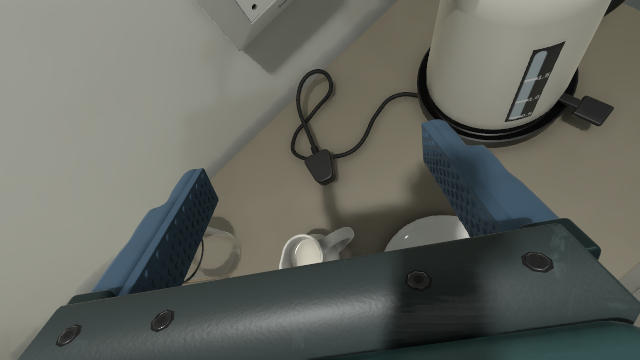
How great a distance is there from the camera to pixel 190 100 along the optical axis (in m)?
0.41

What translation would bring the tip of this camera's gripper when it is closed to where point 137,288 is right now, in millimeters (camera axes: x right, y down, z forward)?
(-51, 40, -58)

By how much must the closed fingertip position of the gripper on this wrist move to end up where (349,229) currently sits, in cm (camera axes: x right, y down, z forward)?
(3.7, 6.5, 21.4)

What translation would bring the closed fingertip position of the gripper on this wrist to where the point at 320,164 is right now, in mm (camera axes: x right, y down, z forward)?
(4, -13, 272)

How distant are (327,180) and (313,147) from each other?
54mm

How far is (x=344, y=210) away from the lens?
0.44m

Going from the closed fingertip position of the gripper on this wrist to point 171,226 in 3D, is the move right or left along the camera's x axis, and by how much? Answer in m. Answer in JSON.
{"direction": "left", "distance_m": 0.052}

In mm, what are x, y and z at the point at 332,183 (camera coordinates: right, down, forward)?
(18, 5, 452)

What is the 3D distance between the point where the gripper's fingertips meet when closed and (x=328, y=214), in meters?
0.29

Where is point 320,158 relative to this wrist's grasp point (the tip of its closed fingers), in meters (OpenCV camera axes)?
(0.004, -0.021, 0.274)

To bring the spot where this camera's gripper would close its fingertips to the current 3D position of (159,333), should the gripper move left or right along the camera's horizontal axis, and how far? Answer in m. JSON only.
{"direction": "left", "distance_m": 0.027}

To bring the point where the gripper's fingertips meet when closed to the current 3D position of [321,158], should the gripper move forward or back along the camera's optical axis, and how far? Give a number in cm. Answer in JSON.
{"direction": "forward", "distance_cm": 27.4}

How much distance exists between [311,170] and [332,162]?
0.03 m

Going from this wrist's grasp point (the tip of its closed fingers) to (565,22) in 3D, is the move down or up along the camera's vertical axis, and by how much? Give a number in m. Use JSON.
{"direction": "up", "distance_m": 0.108}

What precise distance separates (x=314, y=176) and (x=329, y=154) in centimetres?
3.6

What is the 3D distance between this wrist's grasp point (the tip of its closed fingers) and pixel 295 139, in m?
0.34

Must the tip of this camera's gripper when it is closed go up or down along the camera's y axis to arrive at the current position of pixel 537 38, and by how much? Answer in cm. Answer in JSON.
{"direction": "up", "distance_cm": 10.2}

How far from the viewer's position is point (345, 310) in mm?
56

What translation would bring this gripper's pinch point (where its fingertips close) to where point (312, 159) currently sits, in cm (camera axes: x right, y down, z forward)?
(-0.7, -2.0, 27.7)

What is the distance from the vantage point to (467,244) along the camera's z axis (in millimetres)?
62
